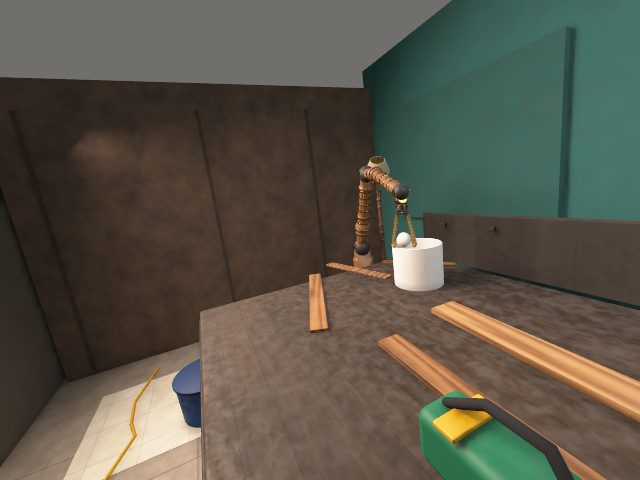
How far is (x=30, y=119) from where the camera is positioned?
2265 mm

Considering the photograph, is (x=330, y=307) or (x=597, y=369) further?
(x=330, y=307)

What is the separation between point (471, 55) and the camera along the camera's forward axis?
7.450ft

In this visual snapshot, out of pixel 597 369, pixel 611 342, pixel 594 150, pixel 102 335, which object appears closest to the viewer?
pixel 597 369

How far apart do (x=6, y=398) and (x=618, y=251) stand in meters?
3.891

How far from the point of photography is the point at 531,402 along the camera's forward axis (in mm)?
782

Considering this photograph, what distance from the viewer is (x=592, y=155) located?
1.711 metres

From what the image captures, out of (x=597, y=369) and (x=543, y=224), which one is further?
(x=543, y=224)

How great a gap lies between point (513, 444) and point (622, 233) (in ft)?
4.659

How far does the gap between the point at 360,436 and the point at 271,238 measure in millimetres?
2646

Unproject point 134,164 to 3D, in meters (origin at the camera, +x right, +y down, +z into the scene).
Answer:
(-1.780, -0.724, 2.596)

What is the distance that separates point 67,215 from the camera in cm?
243.9

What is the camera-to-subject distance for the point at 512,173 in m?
2.101

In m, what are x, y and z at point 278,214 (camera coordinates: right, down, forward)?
(-0.496, -0.305, 3.236)

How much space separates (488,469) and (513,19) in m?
2.721

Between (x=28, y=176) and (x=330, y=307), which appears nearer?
(x=330, y=307)

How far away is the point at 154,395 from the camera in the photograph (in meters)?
2.257

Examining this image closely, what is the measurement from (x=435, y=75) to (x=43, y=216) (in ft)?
12.477

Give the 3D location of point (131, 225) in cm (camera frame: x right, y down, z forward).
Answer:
(-184.3, -14.2, 264.6)

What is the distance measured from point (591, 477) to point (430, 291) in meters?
1.060

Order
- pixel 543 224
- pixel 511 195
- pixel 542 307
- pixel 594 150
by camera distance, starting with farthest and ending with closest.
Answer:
pixel 511 195 → pixel 594 150 → pixel 543 224 → pixel 542 307

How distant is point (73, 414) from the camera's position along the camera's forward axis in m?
2.163

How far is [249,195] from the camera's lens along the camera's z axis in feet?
10.075
